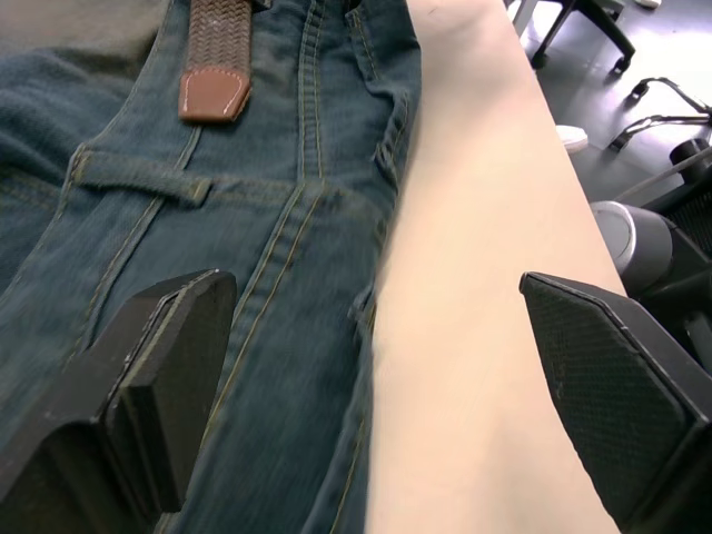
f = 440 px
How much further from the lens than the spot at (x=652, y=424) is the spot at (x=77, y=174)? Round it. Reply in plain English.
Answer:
by 13 cm
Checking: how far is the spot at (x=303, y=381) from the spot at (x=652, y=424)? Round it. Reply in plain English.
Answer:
My estimate is 12 cm.
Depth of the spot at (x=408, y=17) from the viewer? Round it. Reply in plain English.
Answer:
Maybe 27 cm.
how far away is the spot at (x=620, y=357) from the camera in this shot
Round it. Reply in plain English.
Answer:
Looks like 7 cm.
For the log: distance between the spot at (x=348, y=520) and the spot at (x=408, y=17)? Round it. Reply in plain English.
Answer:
Close to 28 cm.
